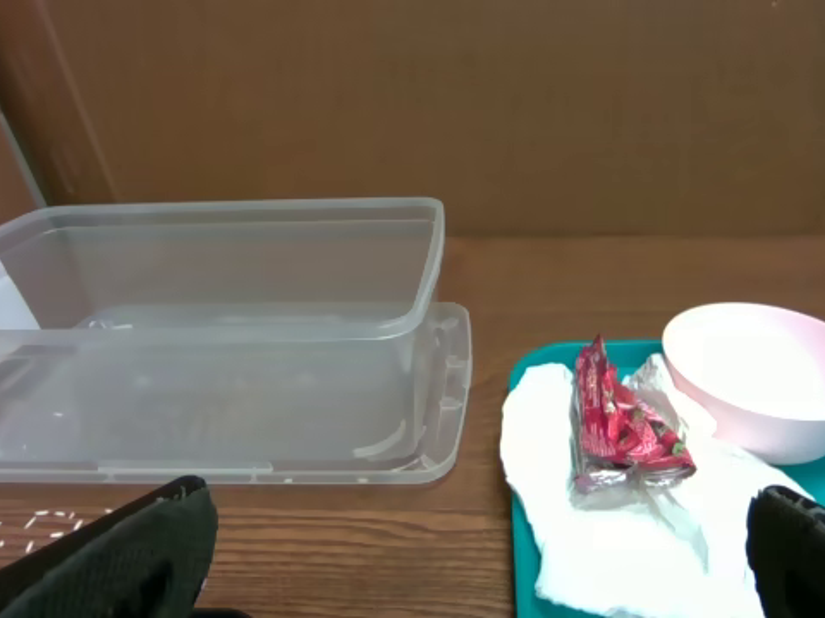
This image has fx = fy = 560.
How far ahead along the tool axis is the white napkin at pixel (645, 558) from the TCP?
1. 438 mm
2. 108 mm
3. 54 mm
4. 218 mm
2

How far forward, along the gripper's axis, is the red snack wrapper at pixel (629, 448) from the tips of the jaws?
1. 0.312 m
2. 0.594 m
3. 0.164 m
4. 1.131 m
3

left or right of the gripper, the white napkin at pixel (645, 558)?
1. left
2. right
2

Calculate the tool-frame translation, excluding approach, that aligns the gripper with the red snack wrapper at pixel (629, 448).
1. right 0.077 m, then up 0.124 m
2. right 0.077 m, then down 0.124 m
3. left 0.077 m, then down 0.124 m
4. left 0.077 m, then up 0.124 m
2

